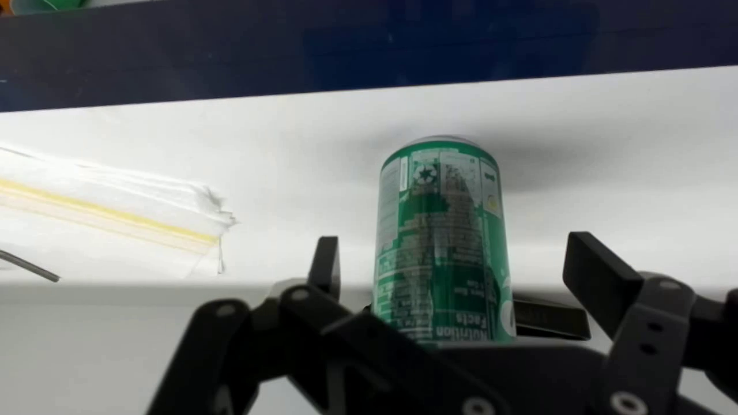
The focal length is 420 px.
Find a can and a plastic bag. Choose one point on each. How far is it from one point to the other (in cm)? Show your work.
Can: pixel (441, 230), depth ≈ 16.5 cm
Plastic bag: pixel (104, 214), depth ≈ 29.1 cm
Difference across the image ≈ 21.2 cm
Depth difference = 29.1 − 16.5 = 12.6 cm
Straight-line distance = √(difference across the image² + depth difference²) = √(21.2² + 12.6²) = 24.7 cm
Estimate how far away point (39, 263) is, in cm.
40.1
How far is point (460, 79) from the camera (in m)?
0.164
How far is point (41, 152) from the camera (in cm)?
22.8
